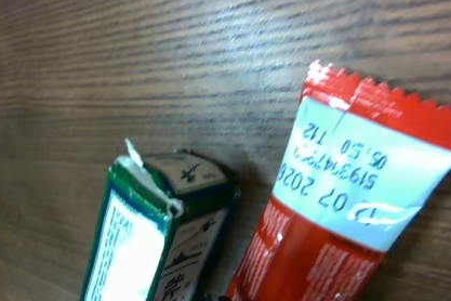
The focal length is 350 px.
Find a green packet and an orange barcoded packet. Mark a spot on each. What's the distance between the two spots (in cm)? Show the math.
Green packet: at (170, 199), depth ≈ 8.3 cm
Orange barcoded packet: at (377, 144), depth ≈ 7.1 cm
Offset across the image ≈ 4.5 cm
Depth offset = 8.3 − 7.1 = 1.2 cm
Total distance = √(offset across the image² + depth offset²) = √(4.5² + 1.2²) = 4.7 cm
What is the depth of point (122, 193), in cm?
8.8
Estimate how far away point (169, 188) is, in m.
0.085
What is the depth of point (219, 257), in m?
0.114
